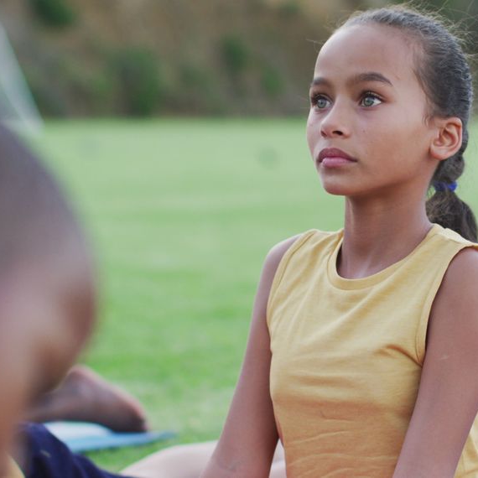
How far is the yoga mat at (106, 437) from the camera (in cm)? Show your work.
Endpoints: (51, 433), (175, 433)
Physical size: about 37.1 cm
Size in pixels = 175 - 51 = 124 px
Focal length: about 1160 px
Distance = focal length * physical size / size in pixels = 1160 * 37.1 / 124 = 347.1 cm
